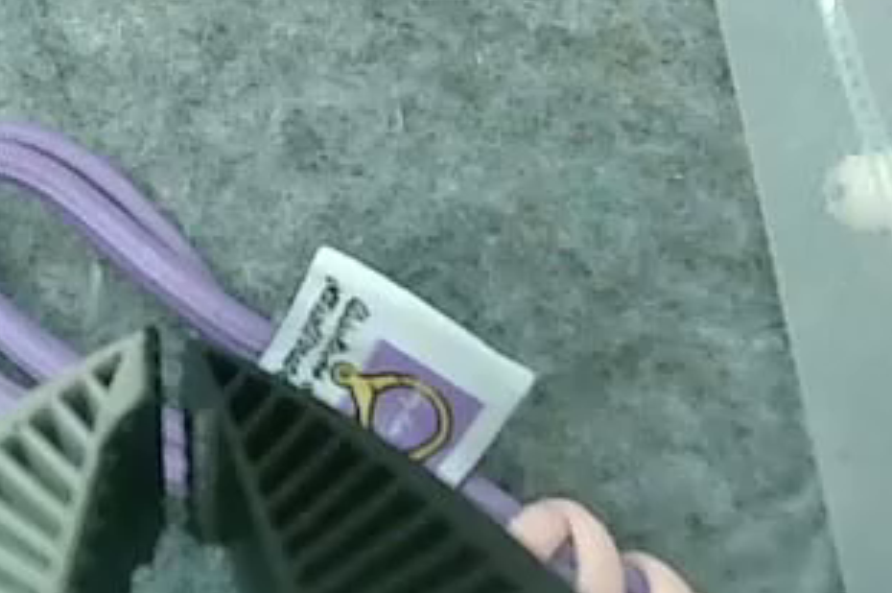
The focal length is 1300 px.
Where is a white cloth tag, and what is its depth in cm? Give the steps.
Position in the image: (363, 343)
Edges: (293, 302), (498, 430)
Apparent span = √((498 − 293)² + (430 − 302)²) = 242 px
Physical span ≈ 2.9 cm
Distance from the camera = focal length × physical span / apparent span = 1300 × 2.9 / 242 = 15.6 cm
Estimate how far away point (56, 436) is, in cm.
11.9
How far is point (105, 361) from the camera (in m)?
0.130
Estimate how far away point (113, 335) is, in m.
0.173
